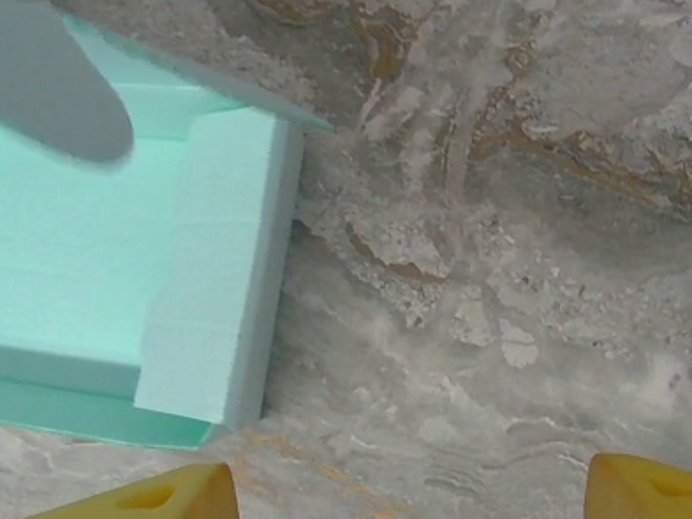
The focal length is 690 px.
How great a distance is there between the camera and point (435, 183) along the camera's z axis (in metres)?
0.242

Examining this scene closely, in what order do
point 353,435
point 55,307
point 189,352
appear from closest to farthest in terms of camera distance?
point 189,352, point 353,435, point 55,307

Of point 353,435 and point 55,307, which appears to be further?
point 55,307

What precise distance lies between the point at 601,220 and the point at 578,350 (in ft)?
0.146

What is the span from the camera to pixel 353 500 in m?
0.229

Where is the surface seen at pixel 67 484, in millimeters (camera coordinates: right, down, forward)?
(-98, 80, 254)

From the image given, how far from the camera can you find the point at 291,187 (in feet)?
0.800

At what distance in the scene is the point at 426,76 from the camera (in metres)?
0.250

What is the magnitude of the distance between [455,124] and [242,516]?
6.06 inches

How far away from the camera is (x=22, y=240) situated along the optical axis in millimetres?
275

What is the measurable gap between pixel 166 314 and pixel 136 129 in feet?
0.268

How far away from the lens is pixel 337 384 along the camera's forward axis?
23.7 centimetres

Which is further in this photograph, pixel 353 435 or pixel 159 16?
pixel 159 16

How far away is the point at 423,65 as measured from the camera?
0.825 ft

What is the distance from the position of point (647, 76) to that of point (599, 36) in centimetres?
2.3

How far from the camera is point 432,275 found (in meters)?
0.236

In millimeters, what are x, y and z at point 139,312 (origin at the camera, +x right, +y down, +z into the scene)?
(-74, 19, 258)

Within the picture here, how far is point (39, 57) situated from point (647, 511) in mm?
109

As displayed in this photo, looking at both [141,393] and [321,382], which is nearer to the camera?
[141,393]

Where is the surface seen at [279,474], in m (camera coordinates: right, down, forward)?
(-0.022, 0.072, 0.236)

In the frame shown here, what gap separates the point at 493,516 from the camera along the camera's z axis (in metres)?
0.217

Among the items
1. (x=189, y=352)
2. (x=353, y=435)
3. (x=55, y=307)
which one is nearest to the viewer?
(x=189, y=352)

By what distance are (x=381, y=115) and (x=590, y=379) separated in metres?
0.118
